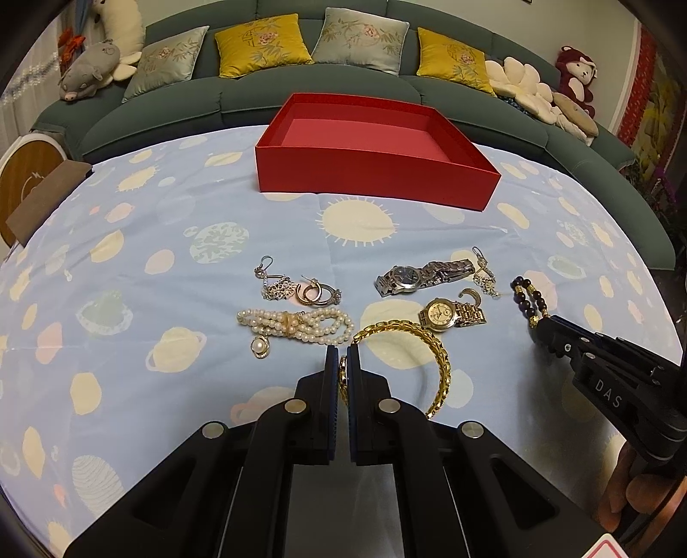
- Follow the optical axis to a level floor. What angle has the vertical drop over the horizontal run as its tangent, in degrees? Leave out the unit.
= 52
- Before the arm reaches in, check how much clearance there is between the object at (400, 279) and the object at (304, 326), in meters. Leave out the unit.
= 0.028
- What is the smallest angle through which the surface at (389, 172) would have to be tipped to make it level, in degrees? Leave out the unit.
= 89
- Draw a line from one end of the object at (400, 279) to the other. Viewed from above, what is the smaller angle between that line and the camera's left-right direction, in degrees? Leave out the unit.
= 11
